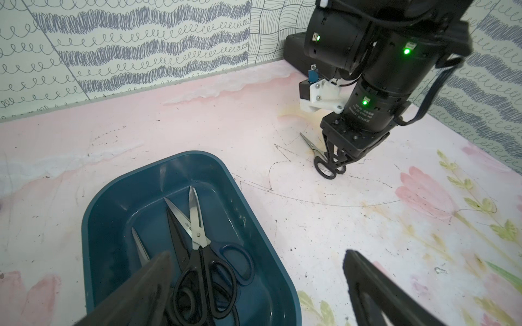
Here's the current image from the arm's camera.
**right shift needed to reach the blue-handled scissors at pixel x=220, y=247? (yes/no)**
No.

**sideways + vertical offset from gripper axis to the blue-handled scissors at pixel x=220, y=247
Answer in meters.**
left by 0.051 / down by 0.123

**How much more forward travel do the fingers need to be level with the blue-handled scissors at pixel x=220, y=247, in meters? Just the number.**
0.108

